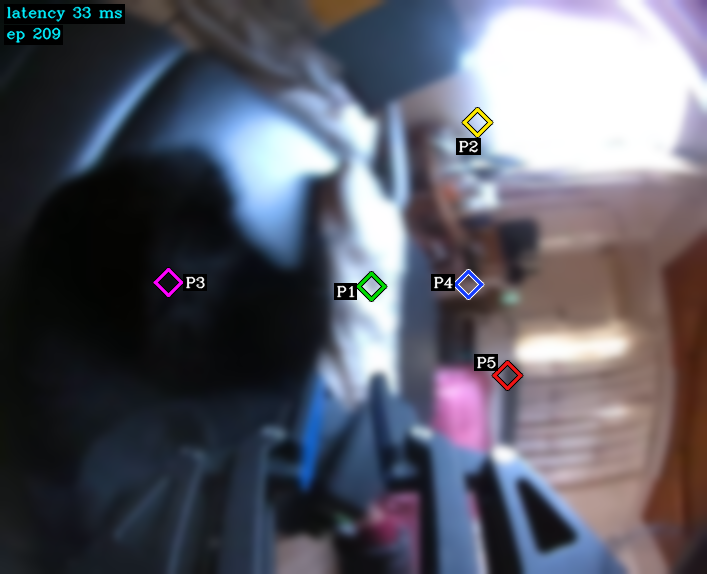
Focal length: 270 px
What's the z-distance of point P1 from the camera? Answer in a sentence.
In camera coordinates, point P1 has a depth of 0.42 m.
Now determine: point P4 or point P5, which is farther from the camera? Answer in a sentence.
Of point P4 and point P5, the one sitting further away is point P5.
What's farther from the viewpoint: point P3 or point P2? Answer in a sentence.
From the camera's viewpoint, the farther of point P3 and point P2 is point P2.
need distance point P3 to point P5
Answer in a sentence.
Point P5 lies at a distance from point P3 of about 3.05 m.
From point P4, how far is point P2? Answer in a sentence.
Point P2 lies at a distance from point P4 of about 1.19 m.
